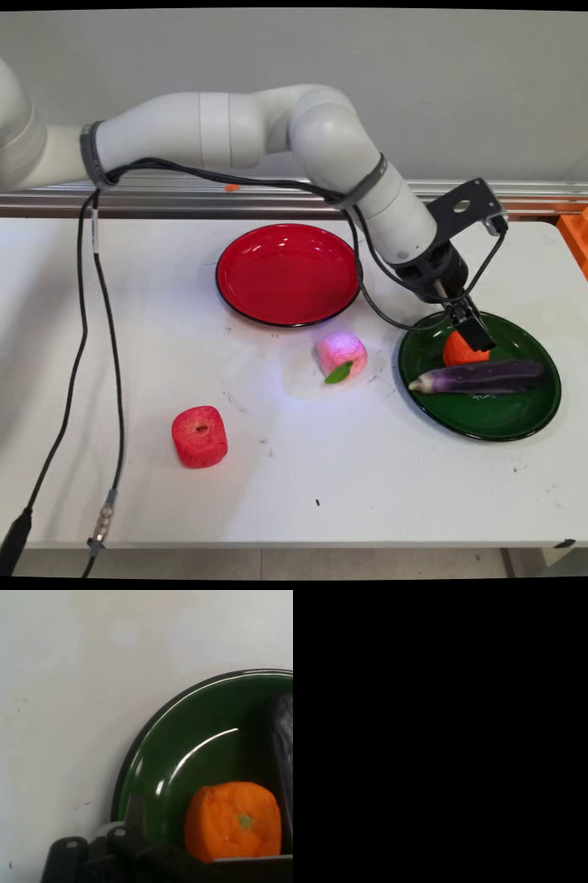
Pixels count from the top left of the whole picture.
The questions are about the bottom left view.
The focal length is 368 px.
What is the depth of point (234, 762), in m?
0.249
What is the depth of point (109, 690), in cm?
26.5
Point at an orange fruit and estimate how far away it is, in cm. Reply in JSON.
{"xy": [234, 821], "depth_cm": 19.8}
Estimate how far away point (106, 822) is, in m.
0.232
